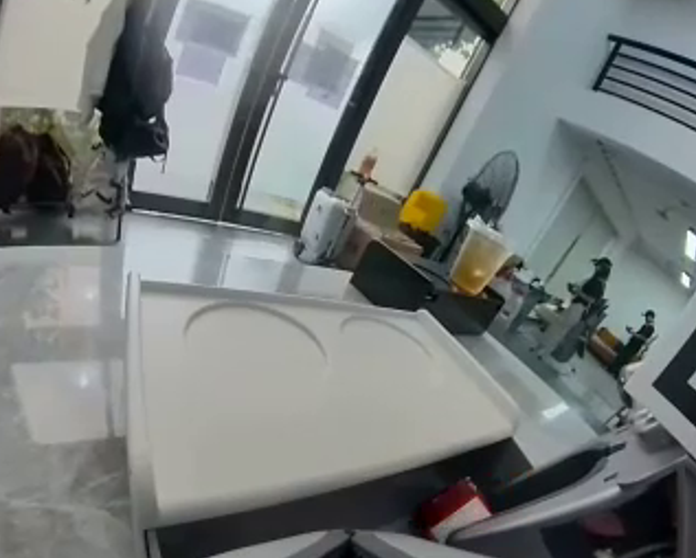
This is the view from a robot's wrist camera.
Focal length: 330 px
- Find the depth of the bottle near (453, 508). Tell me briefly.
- About 14.9 cm from the camera.
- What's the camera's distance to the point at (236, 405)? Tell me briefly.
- Somewhere near 13.0 cm.
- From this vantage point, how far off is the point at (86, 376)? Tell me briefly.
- 18.0 cm, roughly.
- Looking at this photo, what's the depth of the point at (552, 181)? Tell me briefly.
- Looks like 399.7 cm.
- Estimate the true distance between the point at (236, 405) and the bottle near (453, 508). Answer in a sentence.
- The distance is about 13.2 cm.
